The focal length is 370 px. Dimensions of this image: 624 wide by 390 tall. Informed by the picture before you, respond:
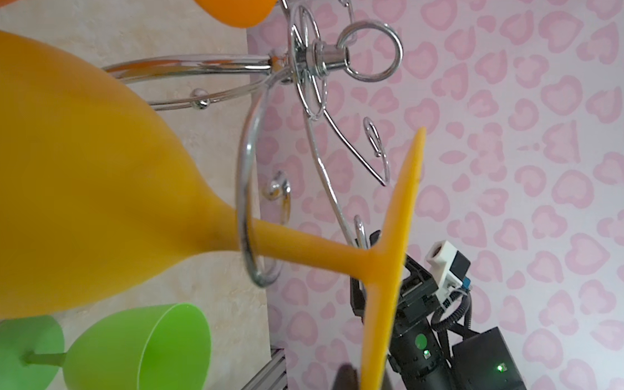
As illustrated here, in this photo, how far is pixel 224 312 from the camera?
0.662 m

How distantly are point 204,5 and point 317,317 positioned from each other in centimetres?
79.4

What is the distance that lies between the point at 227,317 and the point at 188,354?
0.320 m

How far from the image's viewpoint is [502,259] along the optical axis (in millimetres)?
700

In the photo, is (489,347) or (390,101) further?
(390,101)

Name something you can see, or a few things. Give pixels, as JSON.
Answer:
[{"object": "yellow wine glass", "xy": [13, 186]}]

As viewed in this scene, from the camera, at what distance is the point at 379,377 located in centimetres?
7.9

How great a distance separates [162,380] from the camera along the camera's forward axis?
35.0cm

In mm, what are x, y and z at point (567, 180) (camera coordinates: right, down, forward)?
(489, -27, 653)

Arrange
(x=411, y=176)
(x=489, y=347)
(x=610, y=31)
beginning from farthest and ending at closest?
(x=610, y=31)
(x=489, y=347)
(x=411, y=176)

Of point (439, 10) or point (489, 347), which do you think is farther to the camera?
point (439, 10)

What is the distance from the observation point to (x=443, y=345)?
43.3 centimetres

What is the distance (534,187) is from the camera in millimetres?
674

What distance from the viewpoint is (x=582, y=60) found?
0.631 m

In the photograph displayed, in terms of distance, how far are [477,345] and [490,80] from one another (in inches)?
19.54

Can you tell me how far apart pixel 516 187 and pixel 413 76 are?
0.966 ft

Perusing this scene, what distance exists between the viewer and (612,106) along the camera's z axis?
2.031 feet

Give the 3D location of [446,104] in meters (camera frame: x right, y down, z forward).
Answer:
(0.275, -0.174, 0.724)
